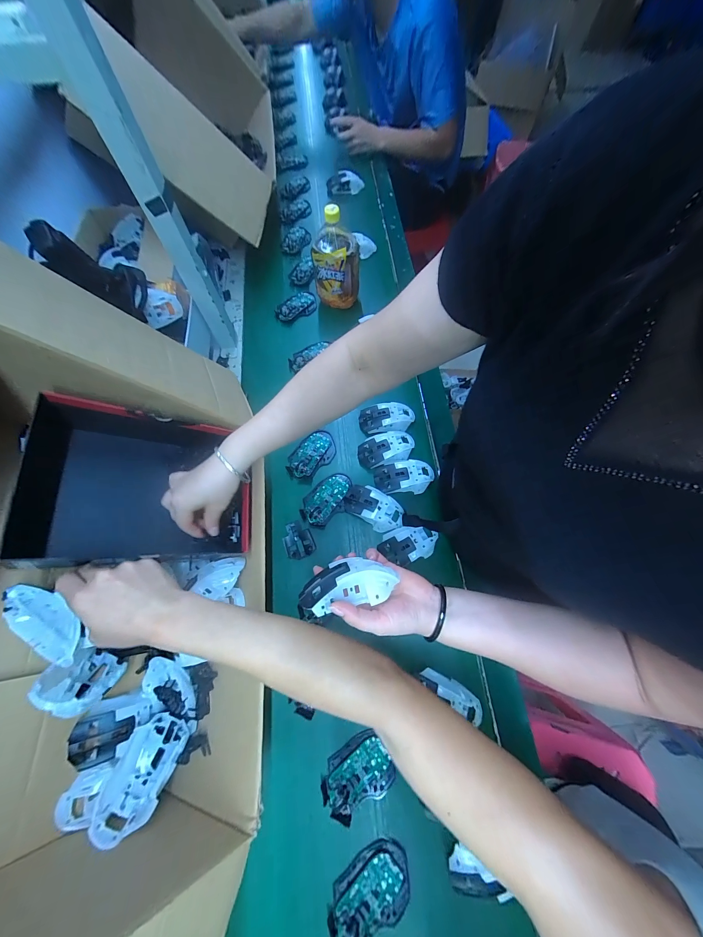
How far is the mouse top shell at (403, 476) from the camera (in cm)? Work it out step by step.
Endpoints: (372, 475), (435, 477)
Actual span ~ 12.1 cm
Span in the image = sqrt((435 - 372)**2 + (477 - 475)**2) = 63 px
Focal length ~ 300 px
Distance = focal length * actual span / span in the image = 300 * 12.1 / 63 = 57.6 cm
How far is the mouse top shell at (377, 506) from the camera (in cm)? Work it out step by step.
Endpoints: (349, 492), (401, 526)
Actual span ~ 11.6 cm
Span in the image = sqrt((401 - 349)**2 + (526 - 492)**2) = 62 px
Distance = focal length * actual span / span in the image = 300 * 11.6 / 62 = 56.1 cm
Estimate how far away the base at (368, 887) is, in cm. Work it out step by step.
Endpoints: (374, 841), (374, 936)
Actual span ~ 12.4 cm
Span in the image = 936 - 841 = 95 px
Distance = focal length * actual span / span in the image = 300 * 12.4 / 95 = 39.2 cm
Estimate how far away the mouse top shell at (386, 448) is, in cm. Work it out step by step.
Endpoints: (357, 456), (414, 439)
Actual span ~ 11.8 cm
Span in the image = sqrt((414 - 357)**2 + (456 - 439)**2) = 59 px
Distance = focal length * actual span / span in the image = 300 * 11.8 / 59 = 60.0 cm
